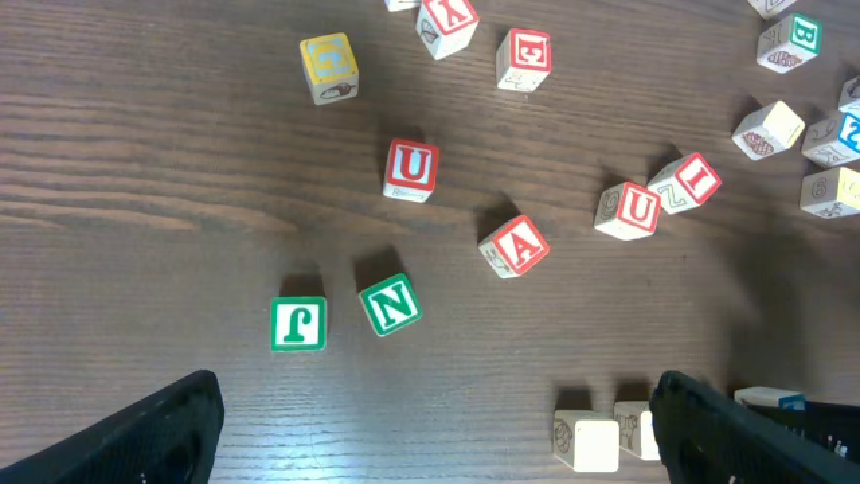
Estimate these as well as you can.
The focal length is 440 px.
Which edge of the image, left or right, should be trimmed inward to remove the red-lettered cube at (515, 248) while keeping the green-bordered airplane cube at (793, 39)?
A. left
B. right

A. left

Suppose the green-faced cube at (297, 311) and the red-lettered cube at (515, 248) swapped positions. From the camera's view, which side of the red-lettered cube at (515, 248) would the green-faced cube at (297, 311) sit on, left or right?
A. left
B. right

B. right

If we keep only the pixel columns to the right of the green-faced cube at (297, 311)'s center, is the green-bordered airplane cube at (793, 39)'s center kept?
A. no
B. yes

B. yes

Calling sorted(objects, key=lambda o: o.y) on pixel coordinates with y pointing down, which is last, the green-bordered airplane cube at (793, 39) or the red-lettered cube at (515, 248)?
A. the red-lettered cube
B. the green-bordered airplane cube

A. the red-lettered cube

